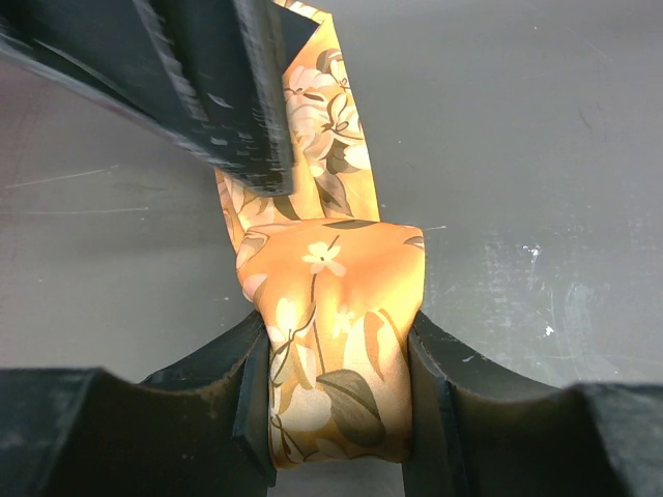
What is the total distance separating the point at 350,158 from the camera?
0.160 meters

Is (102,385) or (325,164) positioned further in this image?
(325,164)

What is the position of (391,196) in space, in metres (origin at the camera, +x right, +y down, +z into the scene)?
(0.022, -0.021, 0.162)

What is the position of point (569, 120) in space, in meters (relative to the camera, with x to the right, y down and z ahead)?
(0.094, -0.052, 0.162)

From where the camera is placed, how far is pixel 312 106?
0.543 feet

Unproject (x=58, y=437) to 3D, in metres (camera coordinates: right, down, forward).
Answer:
(-0.022, 0.015, 0.032)

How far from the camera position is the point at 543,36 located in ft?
0.569

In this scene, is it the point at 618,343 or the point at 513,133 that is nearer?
the point at 618,343

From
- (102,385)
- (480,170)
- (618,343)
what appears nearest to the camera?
(102,385)

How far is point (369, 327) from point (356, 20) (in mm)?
153

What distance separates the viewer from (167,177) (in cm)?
17.7

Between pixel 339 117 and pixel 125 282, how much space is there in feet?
0.364

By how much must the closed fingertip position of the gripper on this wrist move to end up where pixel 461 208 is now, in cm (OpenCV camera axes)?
(4.8, -3.5, 0.8)

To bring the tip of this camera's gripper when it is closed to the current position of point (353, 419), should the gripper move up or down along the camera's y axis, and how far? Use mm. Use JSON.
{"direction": "down", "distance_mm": 20}

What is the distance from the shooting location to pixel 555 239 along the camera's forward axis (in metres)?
0.150

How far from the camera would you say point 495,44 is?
17.5 cm

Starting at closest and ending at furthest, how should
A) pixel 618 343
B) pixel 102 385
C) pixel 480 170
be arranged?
pixel 102 385, pixel 618 343, pixel 480 170

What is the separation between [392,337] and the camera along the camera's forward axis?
98 millimetres

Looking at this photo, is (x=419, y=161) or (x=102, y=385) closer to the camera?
(x=102, y=385)

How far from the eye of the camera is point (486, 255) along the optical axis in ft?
0.497

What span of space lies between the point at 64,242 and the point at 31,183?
3.7 centimetres

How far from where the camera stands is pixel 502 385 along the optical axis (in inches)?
2.74

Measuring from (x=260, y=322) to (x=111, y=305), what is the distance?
0.092m

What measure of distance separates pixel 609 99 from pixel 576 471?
0.179 meters

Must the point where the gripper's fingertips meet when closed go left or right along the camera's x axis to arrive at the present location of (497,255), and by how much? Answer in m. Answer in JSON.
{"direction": "right", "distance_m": 0.059}

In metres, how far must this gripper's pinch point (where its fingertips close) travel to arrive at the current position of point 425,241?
0.040
